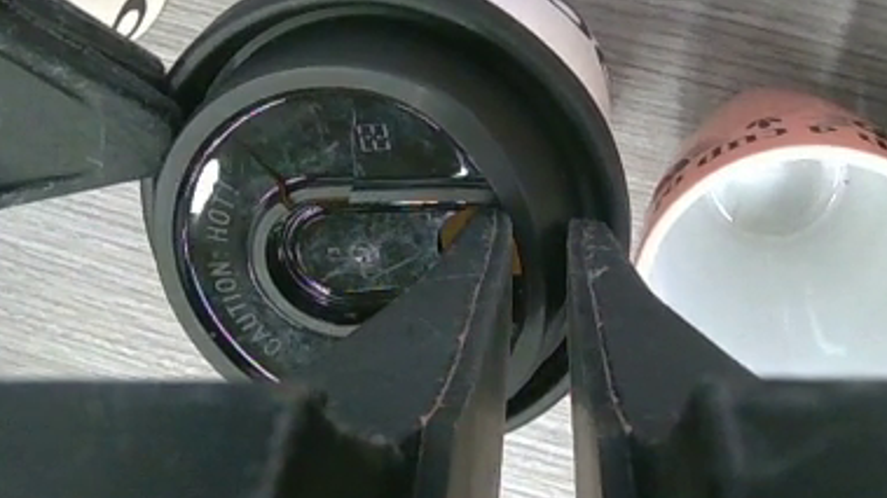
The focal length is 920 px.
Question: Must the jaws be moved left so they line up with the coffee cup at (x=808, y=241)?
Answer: No

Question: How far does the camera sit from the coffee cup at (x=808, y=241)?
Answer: 252 mm

